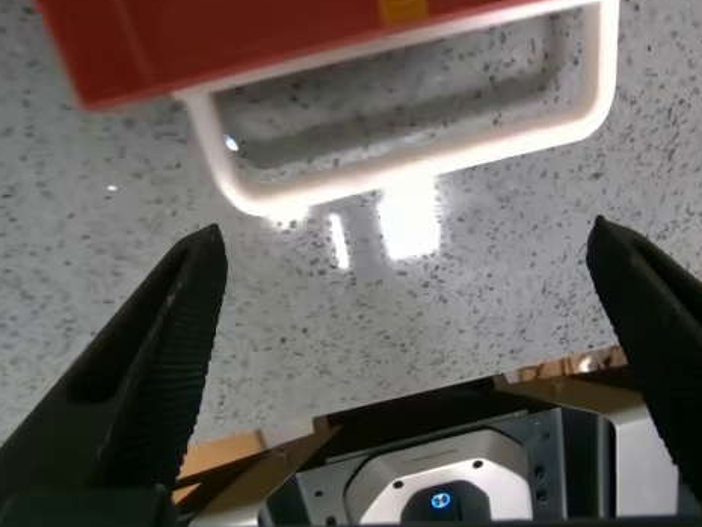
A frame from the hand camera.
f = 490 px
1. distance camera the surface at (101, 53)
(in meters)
About 0.150 m.
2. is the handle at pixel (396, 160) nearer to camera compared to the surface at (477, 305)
Yep.
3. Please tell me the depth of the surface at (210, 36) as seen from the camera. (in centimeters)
About 18.2 cm.
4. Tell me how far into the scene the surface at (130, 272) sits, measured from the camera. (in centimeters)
About 22.4 cm.
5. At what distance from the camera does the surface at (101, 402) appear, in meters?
About 0.075 m.
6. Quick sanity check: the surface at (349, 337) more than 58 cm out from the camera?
Nope.
